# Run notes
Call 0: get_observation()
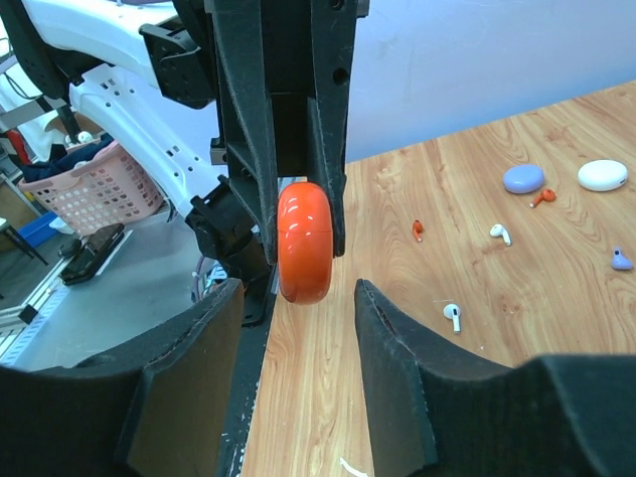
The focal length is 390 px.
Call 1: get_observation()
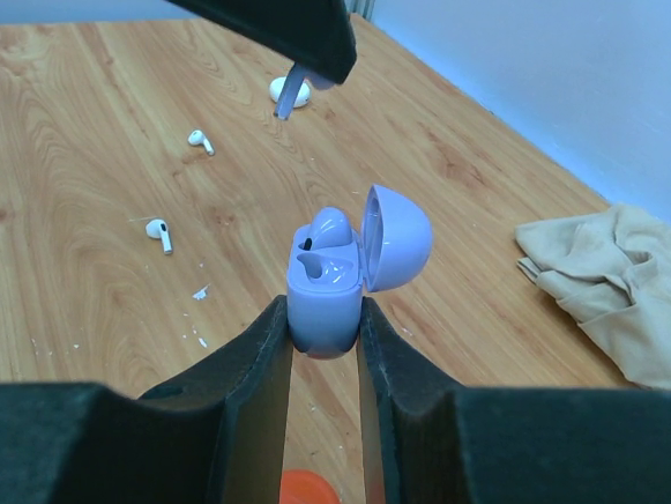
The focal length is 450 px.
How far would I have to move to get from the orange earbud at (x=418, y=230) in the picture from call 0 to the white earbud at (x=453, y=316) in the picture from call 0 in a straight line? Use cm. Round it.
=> 16
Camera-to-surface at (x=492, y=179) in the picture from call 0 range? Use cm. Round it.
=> 57
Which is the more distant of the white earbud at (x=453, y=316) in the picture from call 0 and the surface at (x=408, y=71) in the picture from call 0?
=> surface at (x=408, y=71) in the picture from call 0
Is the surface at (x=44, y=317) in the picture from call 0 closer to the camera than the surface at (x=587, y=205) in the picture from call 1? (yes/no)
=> No
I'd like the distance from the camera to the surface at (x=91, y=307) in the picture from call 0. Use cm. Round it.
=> 68
